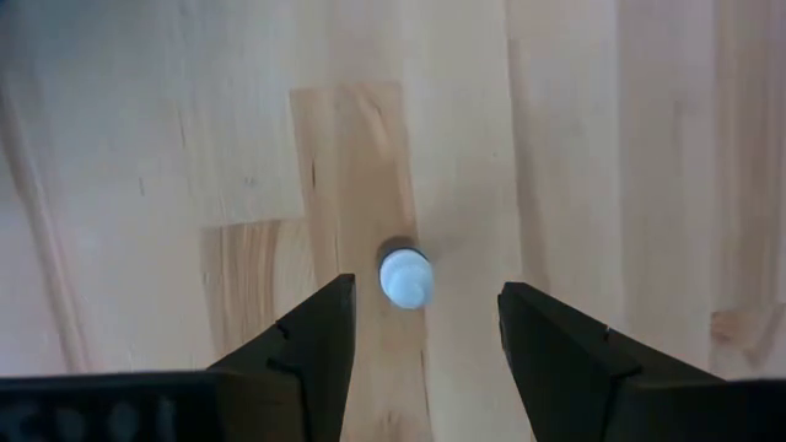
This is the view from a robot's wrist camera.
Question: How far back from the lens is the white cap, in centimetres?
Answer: 12.5 centimetres

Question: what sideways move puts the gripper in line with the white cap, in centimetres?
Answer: 0.7 centimetres left

